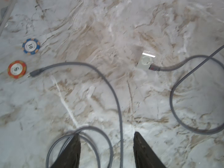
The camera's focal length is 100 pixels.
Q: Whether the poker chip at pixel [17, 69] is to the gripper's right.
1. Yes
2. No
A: 2
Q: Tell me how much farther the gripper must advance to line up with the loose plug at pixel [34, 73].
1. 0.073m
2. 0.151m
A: 2
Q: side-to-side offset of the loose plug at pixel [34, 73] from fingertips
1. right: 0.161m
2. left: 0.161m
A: 2
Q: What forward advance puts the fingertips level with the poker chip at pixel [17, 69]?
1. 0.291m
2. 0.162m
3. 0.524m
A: 2
